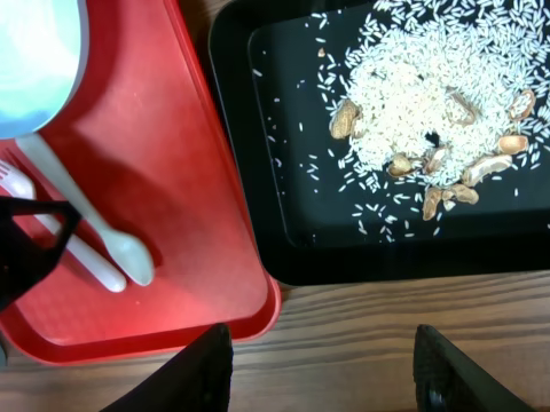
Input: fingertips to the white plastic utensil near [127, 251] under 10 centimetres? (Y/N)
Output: N
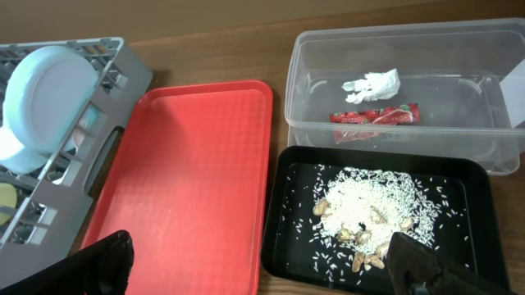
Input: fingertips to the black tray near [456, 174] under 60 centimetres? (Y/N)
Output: Y
